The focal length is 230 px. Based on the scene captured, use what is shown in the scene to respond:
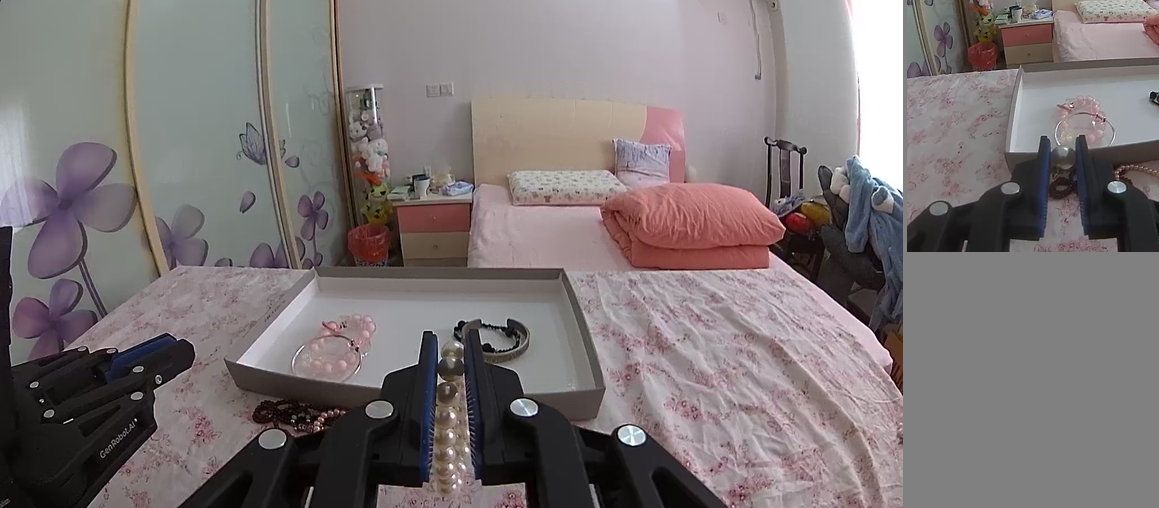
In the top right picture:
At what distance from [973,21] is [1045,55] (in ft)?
2.436

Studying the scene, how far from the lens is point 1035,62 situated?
2024 millimetres

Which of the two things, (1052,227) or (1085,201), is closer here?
(1085,201)

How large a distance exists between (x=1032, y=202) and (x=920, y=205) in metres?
0.204

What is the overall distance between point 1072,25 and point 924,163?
5.364 feet

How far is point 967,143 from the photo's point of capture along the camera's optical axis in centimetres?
30.0

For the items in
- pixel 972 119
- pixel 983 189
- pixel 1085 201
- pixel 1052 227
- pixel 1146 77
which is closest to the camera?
pixel 1085 201

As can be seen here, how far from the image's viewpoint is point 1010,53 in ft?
6.493

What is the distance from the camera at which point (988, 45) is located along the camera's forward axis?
1.988m

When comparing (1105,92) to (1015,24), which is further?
(1015,24)

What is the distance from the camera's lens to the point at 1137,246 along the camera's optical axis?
51mm

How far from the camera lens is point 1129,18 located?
158.0 cm

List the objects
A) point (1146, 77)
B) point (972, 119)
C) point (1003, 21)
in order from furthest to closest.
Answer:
point (1003, 21) > point (1146, 77) > point (972, 119)

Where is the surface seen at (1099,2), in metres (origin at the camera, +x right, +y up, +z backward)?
(0.580, 1.091, -1.803)

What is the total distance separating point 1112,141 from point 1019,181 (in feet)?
0.661

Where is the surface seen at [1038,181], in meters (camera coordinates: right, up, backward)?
(0.002, -0.021, -0.084)

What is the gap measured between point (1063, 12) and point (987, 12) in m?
0.696

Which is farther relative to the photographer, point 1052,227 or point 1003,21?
point 1003,21

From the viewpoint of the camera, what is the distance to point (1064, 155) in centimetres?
12.6

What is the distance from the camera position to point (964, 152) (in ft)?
0.945

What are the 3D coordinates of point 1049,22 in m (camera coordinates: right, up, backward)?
(0.128, 0.842, -1.790)

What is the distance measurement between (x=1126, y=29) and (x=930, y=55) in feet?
4.648

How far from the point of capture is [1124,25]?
5.117ft
